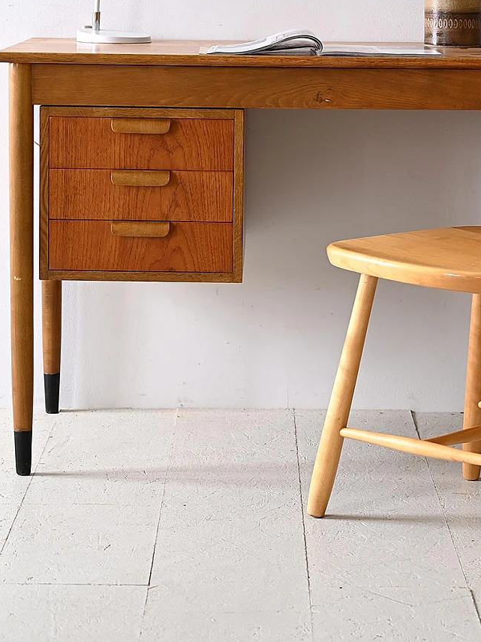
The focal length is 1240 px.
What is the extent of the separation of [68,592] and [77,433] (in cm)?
72

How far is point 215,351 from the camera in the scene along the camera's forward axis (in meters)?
2.70

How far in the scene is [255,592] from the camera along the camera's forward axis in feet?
6.11

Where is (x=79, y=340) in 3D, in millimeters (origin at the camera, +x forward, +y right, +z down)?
(2708, -344, 40)

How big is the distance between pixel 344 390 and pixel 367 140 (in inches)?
29.4

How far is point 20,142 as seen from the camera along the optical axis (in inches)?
86.5

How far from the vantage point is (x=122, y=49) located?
223cm

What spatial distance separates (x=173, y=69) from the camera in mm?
2141

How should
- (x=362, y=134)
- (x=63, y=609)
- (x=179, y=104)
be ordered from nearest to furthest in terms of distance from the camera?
(x=63, y=609) < (x=179, y=104) < (x=362, y=134)

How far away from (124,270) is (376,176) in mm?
656

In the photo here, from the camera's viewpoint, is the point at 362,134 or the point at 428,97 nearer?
the point at 428,97

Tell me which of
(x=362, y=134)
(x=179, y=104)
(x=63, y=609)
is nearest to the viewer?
(x=63, y=609)

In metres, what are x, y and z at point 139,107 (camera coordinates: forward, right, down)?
(2.17, -0.18, -0.37)

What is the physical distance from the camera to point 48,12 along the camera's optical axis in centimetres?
255

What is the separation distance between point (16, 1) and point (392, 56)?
874 mm

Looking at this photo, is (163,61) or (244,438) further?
(244,438)

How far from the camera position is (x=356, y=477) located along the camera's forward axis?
233 centimetres

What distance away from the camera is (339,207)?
2.63 m

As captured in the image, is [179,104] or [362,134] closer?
[179,104]

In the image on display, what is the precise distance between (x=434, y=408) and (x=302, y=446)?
38 cm

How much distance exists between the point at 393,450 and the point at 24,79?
1022 mm

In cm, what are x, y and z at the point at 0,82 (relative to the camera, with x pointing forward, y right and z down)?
(259, -50, -50)

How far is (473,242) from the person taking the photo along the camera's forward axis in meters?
2.11
